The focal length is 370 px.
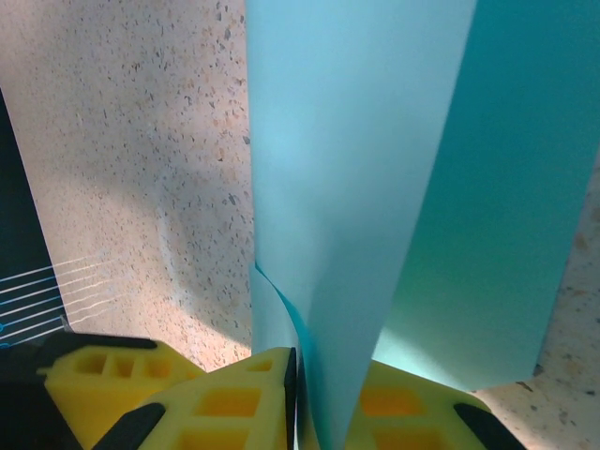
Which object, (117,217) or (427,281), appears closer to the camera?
(427,281)

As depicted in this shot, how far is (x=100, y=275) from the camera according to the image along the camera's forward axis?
341mm

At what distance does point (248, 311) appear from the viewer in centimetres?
15.8

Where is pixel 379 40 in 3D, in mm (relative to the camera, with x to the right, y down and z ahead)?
(17, -41, 79)

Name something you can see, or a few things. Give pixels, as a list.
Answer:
- paper (375, 187)

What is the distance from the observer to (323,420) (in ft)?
0.237

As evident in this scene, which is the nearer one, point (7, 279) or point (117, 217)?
point (117, 217)

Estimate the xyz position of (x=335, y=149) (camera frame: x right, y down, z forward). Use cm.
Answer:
(0.9, -2.0, 9.4)

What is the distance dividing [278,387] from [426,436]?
0.087 ft

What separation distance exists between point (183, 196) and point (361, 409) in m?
0.139

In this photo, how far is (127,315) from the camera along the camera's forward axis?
0.310 meters

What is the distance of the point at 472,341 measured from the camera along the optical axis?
0.084 meters

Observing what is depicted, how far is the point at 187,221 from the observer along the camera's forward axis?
0.180 m

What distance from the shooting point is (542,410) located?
78 millimetres

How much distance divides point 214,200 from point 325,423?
0.107 meters

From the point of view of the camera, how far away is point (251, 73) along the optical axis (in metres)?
0.117

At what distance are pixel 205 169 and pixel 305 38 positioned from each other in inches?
2.97

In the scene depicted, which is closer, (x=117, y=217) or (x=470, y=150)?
(x=470, y=150)
